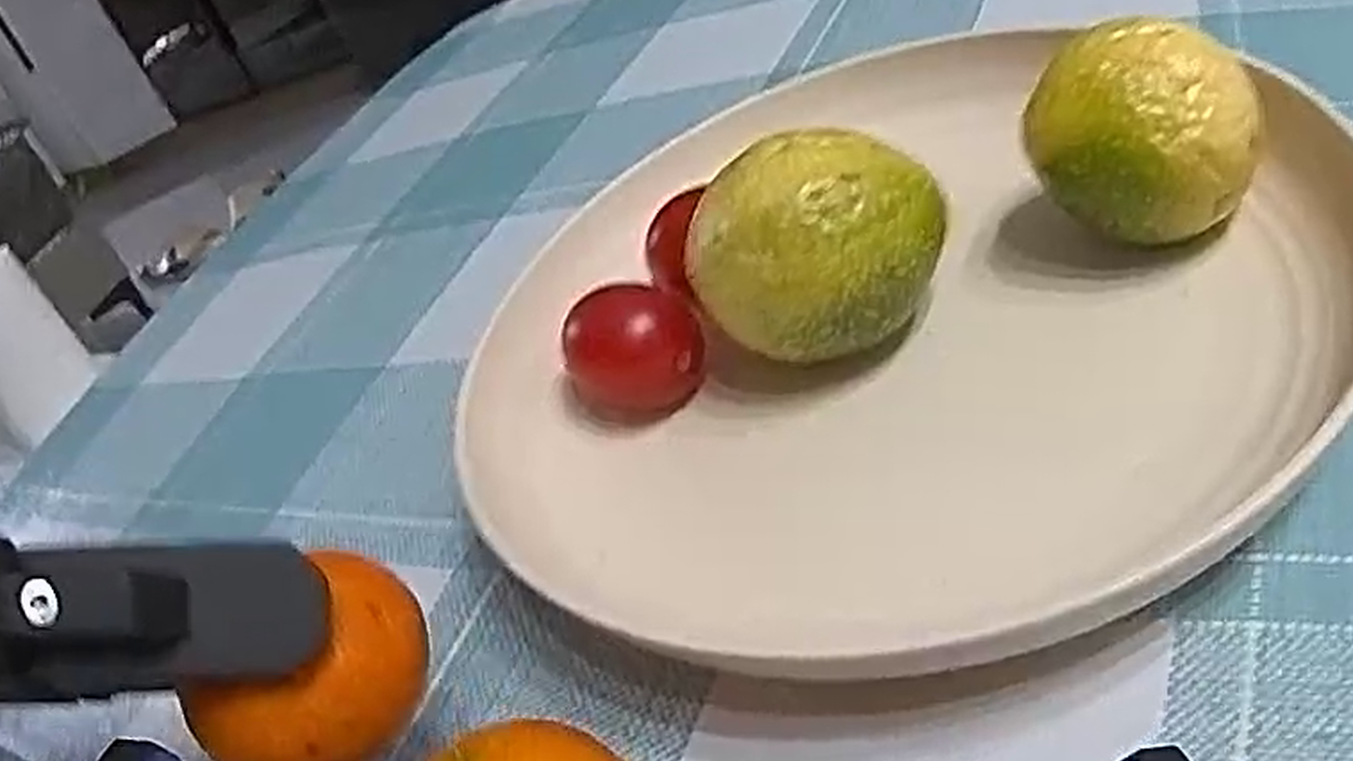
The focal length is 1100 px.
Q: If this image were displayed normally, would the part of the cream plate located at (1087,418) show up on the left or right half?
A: Right
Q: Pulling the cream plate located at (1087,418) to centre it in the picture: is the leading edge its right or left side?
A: Left
